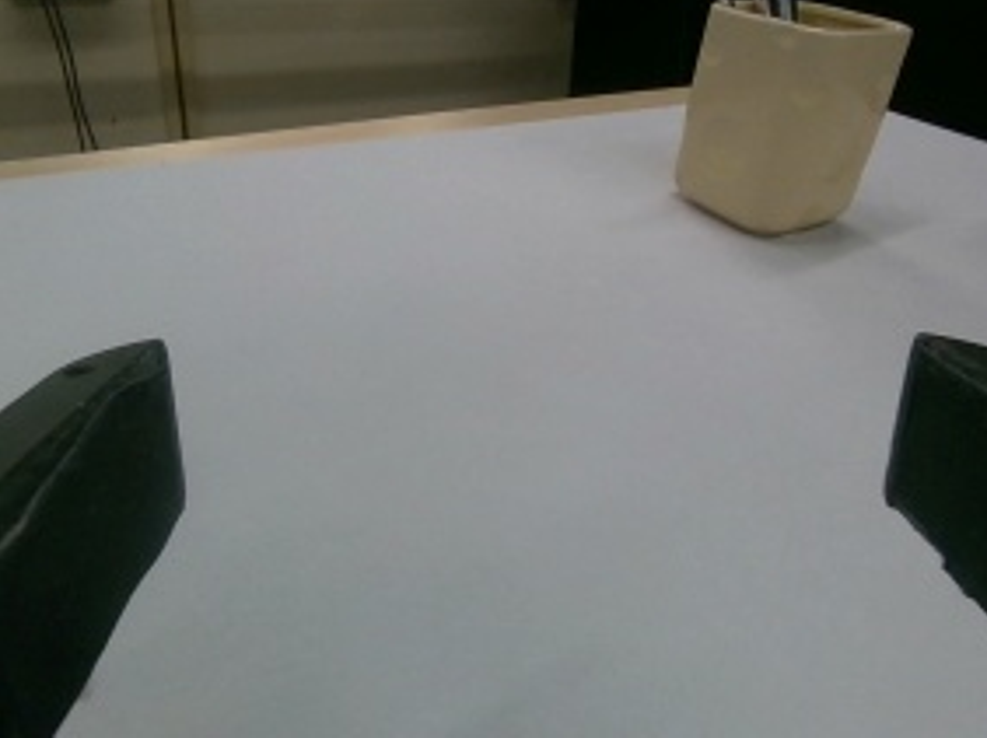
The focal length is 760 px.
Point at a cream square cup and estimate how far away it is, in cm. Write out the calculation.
Position in the image: (796, 78)
Edge pixels: (692, 94), (872, 139)
Size in the image = sqrt((872 - 692)**2 + (139 - 94)**2) = 186 px
Physical size ~ 9.5 cm
Depth = focal length * physical size / size in the image = 760 * 9.5 / 186 = 38.8 cm
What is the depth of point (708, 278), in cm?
36.5
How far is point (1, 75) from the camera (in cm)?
125.5
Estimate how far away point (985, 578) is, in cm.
7.8
